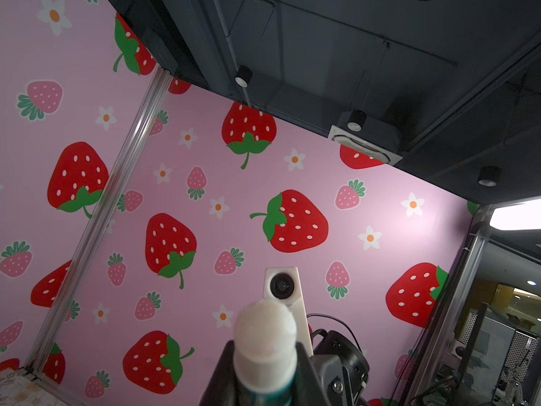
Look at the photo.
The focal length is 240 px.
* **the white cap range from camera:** 6.8cm
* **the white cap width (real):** 1.7cm
